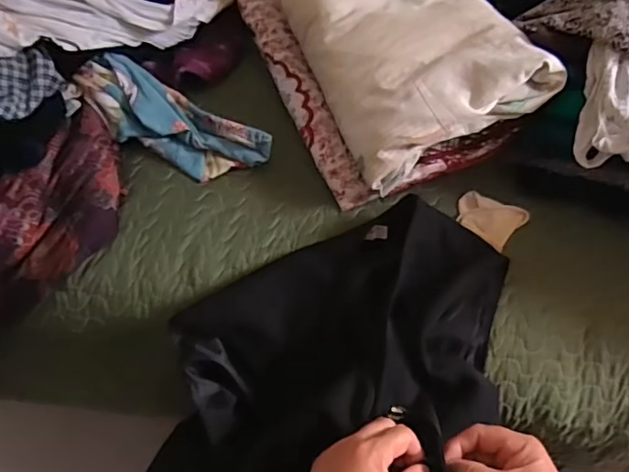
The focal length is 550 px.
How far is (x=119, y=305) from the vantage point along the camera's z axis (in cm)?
64.8

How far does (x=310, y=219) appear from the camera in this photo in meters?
0.664

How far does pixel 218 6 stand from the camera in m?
0.816

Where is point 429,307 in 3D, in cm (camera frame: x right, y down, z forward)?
(12.3, 7.6, 56.4)

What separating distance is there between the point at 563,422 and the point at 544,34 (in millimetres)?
439

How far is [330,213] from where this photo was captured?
0.667 metres

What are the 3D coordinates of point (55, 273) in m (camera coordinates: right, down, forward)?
(-0.284, 0.043, 0.654)

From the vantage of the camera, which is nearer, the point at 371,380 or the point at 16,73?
the point at 371,380

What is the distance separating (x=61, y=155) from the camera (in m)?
0.691

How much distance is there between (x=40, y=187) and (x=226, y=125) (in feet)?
0.716

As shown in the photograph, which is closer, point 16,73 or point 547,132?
point 547,132

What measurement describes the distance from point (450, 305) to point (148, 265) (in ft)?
1.122

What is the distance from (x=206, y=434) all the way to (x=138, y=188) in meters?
0.314

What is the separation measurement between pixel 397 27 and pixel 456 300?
330mm

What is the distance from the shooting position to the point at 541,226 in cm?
64.8

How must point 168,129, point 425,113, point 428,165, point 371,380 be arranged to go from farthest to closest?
1. point 168,129
2. point 428,165
3. point 425,113
4. point 371,380

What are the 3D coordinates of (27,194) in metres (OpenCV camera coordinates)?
(-0.316, -0.045, 0.663)

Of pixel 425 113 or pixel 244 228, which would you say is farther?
pixel 244 228

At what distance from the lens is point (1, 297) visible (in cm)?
66.9

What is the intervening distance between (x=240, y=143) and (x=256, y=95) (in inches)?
4.30

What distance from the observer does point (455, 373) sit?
0.523 meters

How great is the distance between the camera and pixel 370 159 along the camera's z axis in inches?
24.10

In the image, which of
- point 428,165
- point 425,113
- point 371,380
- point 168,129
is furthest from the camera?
point 168,129
